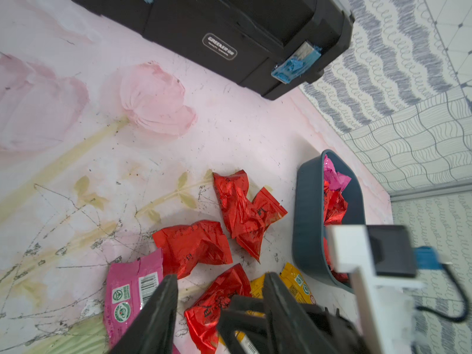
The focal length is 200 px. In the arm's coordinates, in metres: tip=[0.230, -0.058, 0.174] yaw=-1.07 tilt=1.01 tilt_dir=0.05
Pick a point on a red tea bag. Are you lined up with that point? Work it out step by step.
Red tea bag: pixel (231, 283)
Where the gripper would land if it went straight down: (146, 273)
Gap right in the image ≈ 0.112 m
Gap up in the image ≈ -0.014 m
Image right, in the arm's axes = (cos(yaw), sin(yaw)) = (cos(-1.07), sin(-1.07)) = (0.480, -0.877)
Image up, in the arm's axes = (-sin(yaw), cos(yaw)) = (0.877, 0.480)
Move = gap right · image right + gap up · image up = 0.112 · (0.480, -0.877) + (-0.014) · (0.877, 0.480) = (0.041, -0.105) m
Target = tip + move = (0.230, -0.058) + (0.041, -0.105) = (0.271, -0.163) m
Length of the move = √(0.041² + (-0.105)²) = 0.113 m
Lined up (within 0.02 m)? 0.113 ≥ 0.02, so no
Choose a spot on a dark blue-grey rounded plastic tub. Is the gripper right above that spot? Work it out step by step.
Dark blue-grey rounded plastic tub: pixel (308, 248)
Where the gripper would land if it went straight down: (146, 273)
Gap right in the image ≈ 0.259 m
Gap up in the image ≈ 0.027 m
Image right, in the arm's axes = (cos(yaw), sin(yaw)) = (cos(-1.07), sin(-1.07)) = (0.480, -0.877)
Image up, in the arm's axes = (-sin(yaw), cos(yaw)) = (0.877, 0.480)
Move = gap right · image right + gap up · image up = 0.259 · (0.480, -0.877) + 0.027 · (0.877, 0.480) = (0.148, -0.214) m
Target = tip + move = (0.230, -0.058) + (0.148, -0.214) = (0.378, -0.272) m
Length of the move = √(0.148² + (-0.214)²) = 0.260 m
Lined up (within 0.02 m)? 0.260 ≥ 0.02, so no
